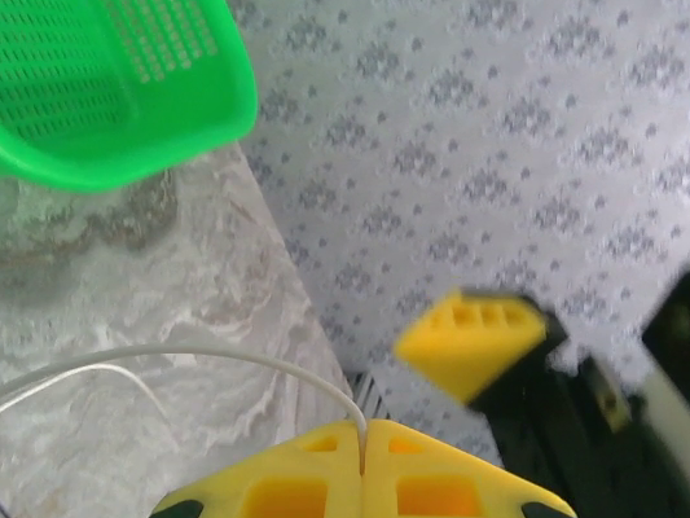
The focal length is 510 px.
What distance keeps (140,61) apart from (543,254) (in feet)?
1.52

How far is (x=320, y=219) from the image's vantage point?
0.65 metres

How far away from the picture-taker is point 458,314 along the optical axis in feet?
0.70

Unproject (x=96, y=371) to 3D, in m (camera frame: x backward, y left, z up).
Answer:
(-0.315, 0.154, -0.069)

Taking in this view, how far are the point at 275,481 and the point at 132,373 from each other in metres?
0.30

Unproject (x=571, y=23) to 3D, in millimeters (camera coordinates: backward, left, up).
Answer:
(-500, -227, 235)

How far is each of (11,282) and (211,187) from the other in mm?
227

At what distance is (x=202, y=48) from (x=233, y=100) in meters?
0.05

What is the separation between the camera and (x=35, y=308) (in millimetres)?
290

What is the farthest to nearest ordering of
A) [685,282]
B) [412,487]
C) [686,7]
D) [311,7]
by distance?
[311,7] → [686,7] → [685,282] → [412,487]

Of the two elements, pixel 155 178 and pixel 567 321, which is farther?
pixel 567 321

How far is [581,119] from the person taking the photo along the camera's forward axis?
1.737ft

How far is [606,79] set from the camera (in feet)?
1.67

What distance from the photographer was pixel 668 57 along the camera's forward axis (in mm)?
489

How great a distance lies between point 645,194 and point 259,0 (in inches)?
18.73

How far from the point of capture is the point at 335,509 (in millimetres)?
61

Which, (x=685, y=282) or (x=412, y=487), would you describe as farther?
(x=685, y=282)

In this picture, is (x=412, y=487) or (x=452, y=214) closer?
(x=412, y=487)

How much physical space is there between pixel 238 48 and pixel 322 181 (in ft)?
0.81

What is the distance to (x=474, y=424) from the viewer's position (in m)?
0.69

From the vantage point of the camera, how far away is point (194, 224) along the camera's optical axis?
446 millimetres

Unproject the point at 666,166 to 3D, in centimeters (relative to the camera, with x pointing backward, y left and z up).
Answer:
(-52.5, -33.8, 9.8)

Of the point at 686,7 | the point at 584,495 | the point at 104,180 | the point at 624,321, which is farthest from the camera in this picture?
the point at 624,321
